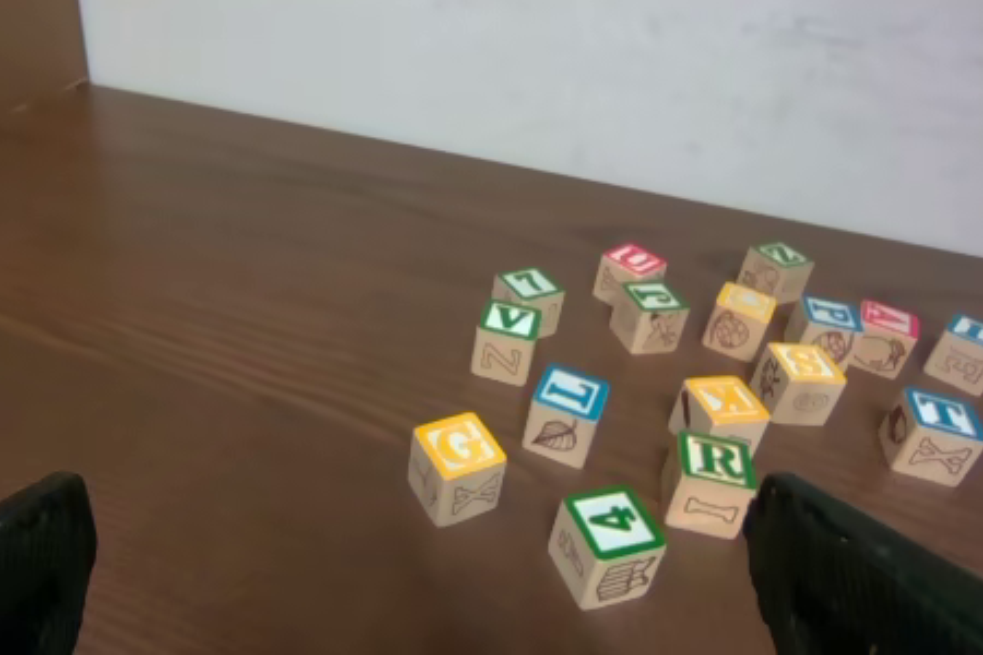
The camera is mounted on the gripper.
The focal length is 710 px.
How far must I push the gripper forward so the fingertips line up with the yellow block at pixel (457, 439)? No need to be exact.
It's 16 cm.
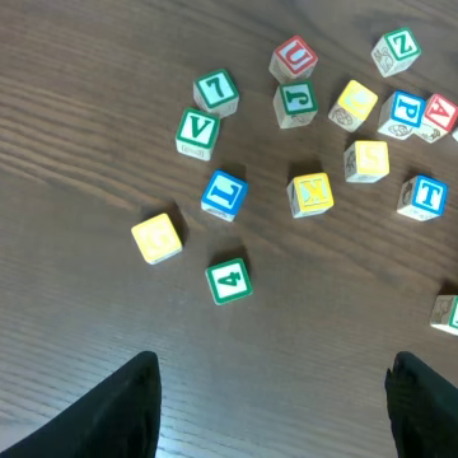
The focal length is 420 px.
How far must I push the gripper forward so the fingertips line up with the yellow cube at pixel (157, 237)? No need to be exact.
It's 22 cm.
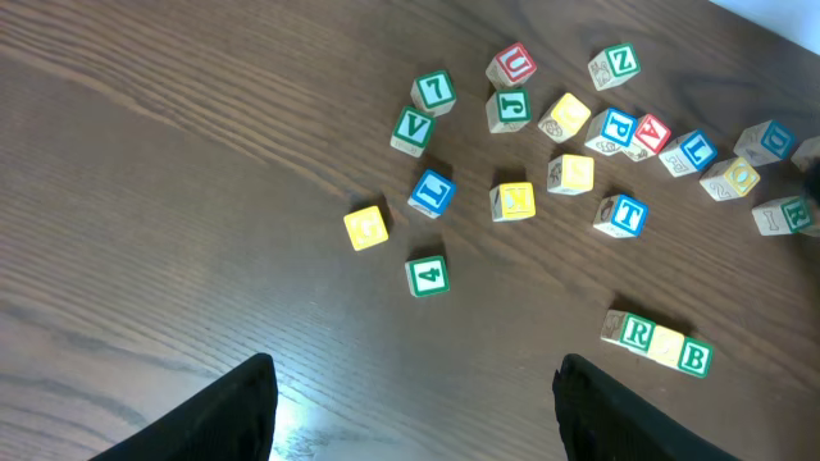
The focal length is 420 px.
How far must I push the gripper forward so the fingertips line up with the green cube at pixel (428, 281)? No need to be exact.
It's 23 cm.
